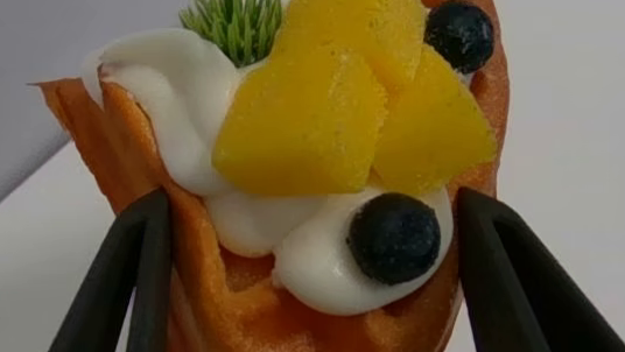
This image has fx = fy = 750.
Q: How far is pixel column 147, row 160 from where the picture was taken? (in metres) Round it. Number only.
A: 0.13
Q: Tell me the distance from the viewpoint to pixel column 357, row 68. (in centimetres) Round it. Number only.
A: 12
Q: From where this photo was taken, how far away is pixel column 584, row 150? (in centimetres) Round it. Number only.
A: 30
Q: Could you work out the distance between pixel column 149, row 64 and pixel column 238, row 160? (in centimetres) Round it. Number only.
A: 3
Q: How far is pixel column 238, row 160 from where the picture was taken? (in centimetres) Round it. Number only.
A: 12
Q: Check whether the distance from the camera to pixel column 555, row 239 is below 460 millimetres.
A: yes
